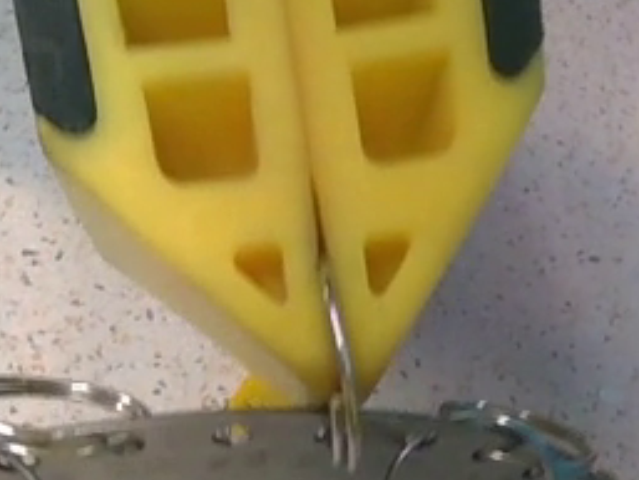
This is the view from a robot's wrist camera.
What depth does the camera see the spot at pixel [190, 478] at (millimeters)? 109 millimeters
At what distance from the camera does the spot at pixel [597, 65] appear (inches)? 19.2 inches
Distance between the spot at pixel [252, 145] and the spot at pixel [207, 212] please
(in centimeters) 0.9 centimeters
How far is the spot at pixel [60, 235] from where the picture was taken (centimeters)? 34.4 centimeters
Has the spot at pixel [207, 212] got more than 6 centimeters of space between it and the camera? Yep
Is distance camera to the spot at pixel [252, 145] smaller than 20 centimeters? Yep
